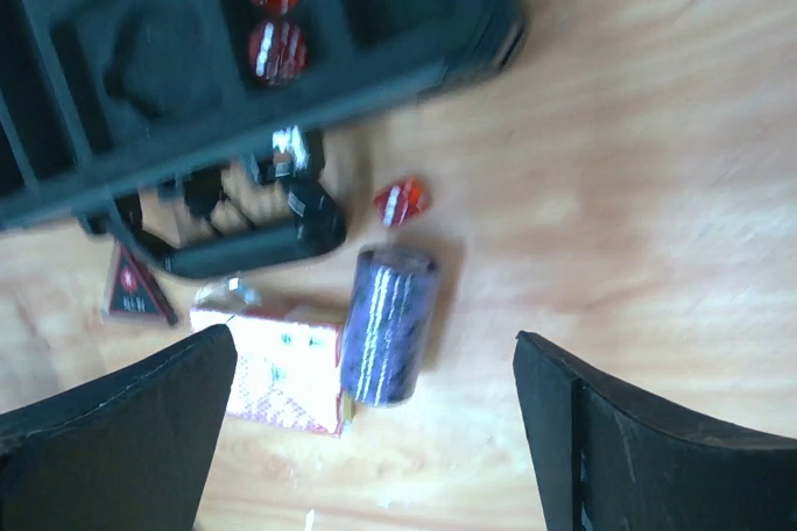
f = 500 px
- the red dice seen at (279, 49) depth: 198 mm
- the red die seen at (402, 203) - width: 18 mm
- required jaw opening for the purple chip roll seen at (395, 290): 37 mm
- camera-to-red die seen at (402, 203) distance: 229 mm
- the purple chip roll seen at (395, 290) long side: 75 mm
